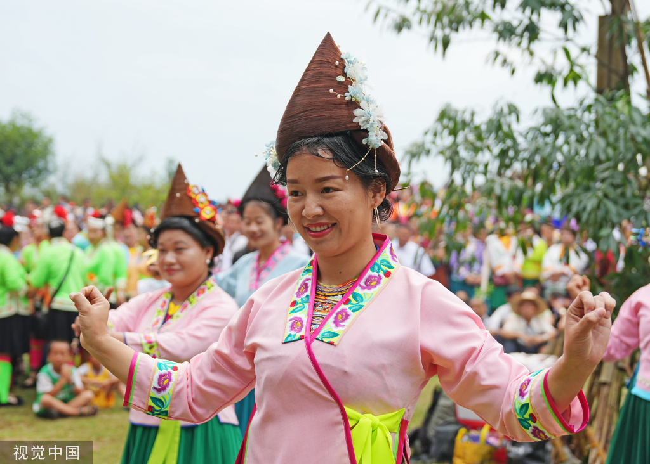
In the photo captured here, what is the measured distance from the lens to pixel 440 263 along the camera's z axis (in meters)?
9.10

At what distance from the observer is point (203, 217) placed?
3.23 meters

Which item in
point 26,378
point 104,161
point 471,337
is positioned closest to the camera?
point 471,337

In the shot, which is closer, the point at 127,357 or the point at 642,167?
the point at 127,357

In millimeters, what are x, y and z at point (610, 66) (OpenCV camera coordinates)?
(1986, -1151, 4285)

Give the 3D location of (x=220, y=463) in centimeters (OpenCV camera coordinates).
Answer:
(-47, 105, 278)

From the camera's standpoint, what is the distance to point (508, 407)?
4.99ft

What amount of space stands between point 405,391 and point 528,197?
2653 millimetres

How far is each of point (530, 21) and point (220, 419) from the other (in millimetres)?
2994

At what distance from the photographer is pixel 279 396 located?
169 centimetres

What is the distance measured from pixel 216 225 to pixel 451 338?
6.28 feet

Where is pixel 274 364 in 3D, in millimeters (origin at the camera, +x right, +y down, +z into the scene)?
(-139, 367, 1698)

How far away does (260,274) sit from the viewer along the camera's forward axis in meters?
4.13

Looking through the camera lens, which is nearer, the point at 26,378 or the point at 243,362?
the point at 243,362

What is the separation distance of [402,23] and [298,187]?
116 inches

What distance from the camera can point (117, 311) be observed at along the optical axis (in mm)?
3117

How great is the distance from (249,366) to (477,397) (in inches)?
27.6

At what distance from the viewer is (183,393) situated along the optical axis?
191cm

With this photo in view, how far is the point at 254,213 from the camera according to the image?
4.13 metres

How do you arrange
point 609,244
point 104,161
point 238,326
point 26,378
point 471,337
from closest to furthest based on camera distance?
point 471,337 → point 238,326 → point 609,244 → point 26,378 → point 104,161

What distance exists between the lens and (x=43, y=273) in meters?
6.95

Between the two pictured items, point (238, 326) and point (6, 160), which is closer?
point (238, 326)

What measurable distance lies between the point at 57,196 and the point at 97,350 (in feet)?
103
